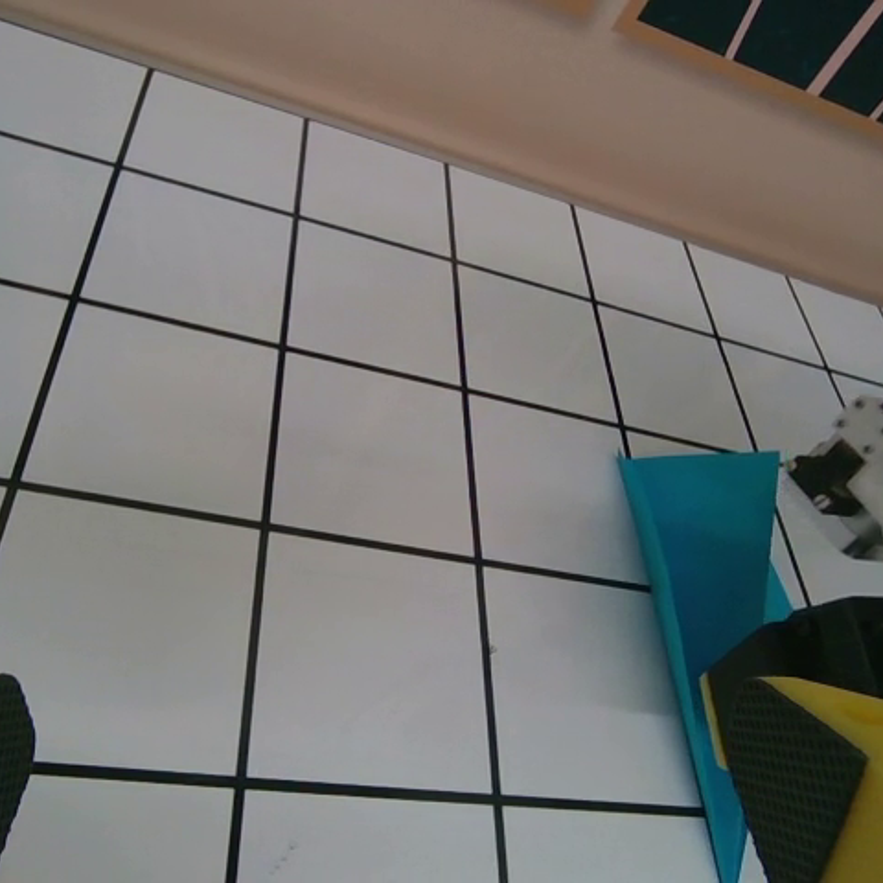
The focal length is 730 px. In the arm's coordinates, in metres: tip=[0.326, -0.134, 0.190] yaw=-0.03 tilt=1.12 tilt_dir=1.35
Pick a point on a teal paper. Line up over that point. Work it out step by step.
Teal paper: at (701, 510)
Going straight down, the gripper lands at: (175, 859)
Offset right in the picture ≈ 0.231 m
Offset up in the picture ≈ 0.160 m
Picture right, in the arm's axes = (cos(yaw), sin(yaw)) = (cos(-0.03), sin(-0.03)) = (1.000, -0.030)
Picture up, in the arm's axes = (-sin(yaw), cos(yaw)) = (0.030, 1.000)
Move = offset right × picture right + offset up × picture up = 0.231 × (1.000, -0.030) + 0.160 × (0.030, 1.000) = (0.236, 0.153) m
New position = tip + move = (0.326, -0.134) + (0.236, 0.153) = (0.562, 0.019) m
Length of the move = √(0.236² + 0.153²) = 0.281 m
Lined up before moving (within 0.02 m)? 0.281 ≥ 0.02, so no
